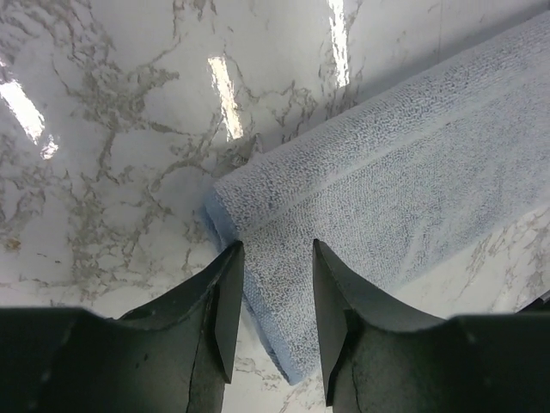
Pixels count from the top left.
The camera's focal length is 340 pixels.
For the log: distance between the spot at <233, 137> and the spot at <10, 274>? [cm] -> About 9.7 centimeters.
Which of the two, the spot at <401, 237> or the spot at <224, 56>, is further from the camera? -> The spot at <401, 237>.
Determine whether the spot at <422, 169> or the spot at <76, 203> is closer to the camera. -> The spot at <76, 203>.
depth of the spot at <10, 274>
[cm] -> About 12.2 centimeters.
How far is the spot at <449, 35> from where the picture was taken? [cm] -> About 16.5 centimeters.
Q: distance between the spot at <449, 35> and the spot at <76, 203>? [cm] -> About 18.4 centimeters.
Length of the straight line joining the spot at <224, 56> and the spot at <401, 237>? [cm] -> About 13.1 centimeters.
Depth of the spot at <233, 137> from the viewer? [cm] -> About 13.8 centimeters.
